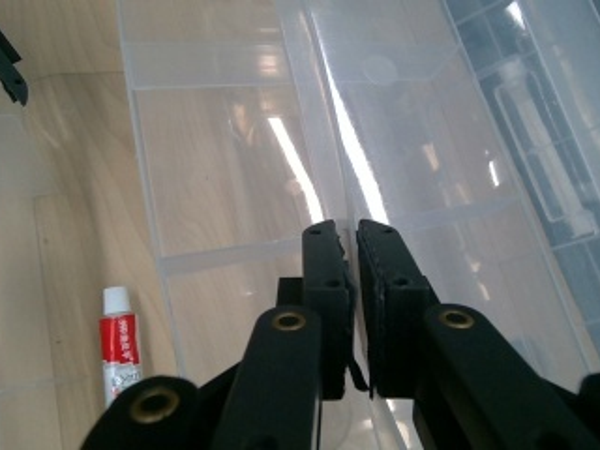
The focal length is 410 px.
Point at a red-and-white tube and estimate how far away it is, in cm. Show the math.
Position in the image: (119, 323)
Endpoints: (101, 347), (138, 344)
Apparent size = √((138 - 101)² + (347 - 344)²) = 37 px
Real size ≈ 2.0 cm
Distance from the camera = focal length × real size / apparent size = 410 × 2.0 / 37 = 22.2 cm
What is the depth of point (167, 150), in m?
0.300
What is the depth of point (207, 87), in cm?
32.0
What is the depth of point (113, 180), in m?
0.282
